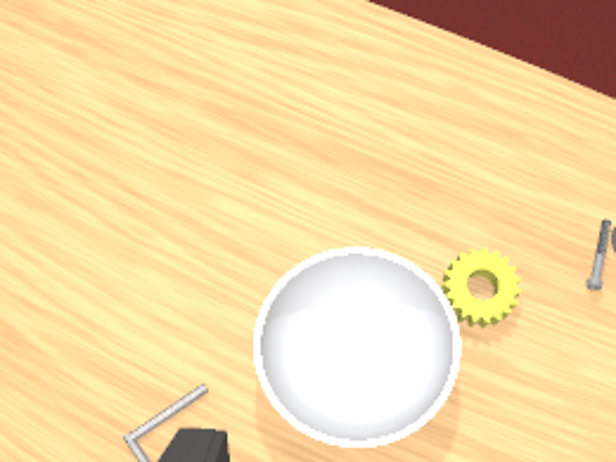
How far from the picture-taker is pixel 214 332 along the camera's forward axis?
31.9 centimetres

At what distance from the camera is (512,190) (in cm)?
34.0

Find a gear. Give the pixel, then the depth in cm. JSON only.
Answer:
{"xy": [489, 271], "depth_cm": 31.6}

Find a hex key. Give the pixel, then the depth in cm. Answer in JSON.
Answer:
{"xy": [157, 422], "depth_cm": 30.1}

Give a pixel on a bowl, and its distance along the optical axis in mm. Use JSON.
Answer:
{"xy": [356, 347], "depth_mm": 311}

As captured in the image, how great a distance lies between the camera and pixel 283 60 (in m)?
0.371

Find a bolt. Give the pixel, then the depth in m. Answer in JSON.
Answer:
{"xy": [600, 254], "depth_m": 0.320}

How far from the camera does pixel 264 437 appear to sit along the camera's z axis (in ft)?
0.990
